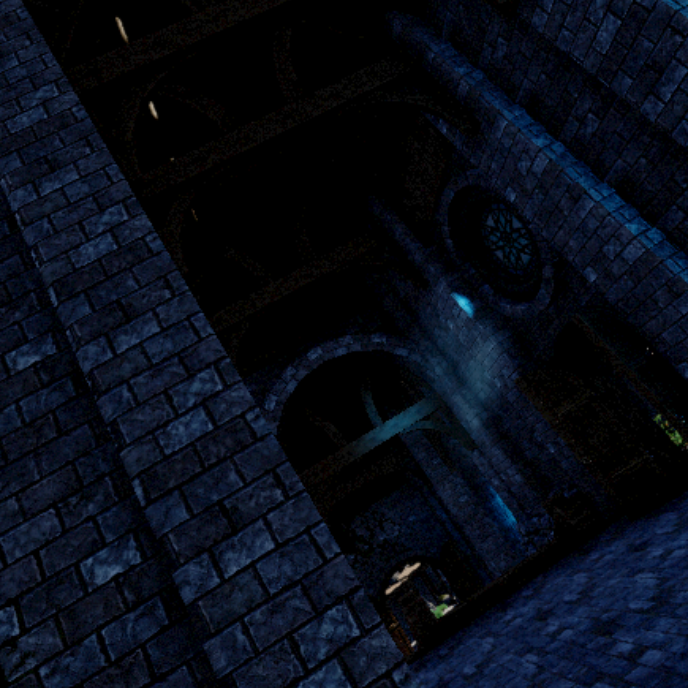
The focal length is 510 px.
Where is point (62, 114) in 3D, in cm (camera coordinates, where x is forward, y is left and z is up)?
(388, 225, 182)

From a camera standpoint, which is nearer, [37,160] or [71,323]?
[71,323]

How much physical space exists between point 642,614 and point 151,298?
4.95m

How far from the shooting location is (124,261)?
3.32m

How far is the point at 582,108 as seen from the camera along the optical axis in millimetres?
5862

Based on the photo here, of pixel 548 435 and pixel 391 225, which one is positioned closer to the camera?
pixel 548 435

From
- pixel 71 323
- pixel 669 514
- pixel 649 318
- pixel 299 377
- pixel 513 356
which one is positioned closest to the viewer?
pixel 71 323

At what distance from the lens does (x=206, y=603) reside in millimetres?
2484

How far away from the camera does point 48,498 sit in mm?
2940

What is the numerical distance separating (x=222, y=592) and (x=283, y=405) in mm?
9631

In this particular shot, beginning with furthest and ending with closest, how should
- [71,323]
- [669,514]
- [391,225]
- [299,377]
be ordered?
1. [299,377]
2. [391,225]
3. [669,514]
4. [71,323]

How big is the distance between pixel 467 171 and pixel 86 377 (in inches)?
271

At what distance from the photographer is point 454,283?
393 inches

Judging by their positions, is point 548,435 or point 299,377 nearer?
point 548,435

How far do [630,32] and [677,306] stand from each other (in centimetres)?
273

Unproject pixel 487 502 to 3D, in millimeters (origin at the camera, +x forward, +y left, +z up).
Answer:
(17568, -4791, -5392)

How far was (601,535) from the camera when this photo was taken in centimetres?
832

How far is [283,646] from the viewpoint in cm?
242

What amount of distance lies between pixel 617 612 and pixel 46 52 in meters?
7.27

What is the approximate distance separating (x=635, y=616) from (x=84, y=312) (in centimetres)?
528

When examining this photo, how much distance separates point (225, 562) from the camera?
257 centimetres

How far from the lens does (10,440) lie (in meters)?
3.08

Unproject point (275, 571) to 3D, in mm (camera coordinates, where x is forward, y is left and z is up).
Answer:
(2558, 359, -1177)
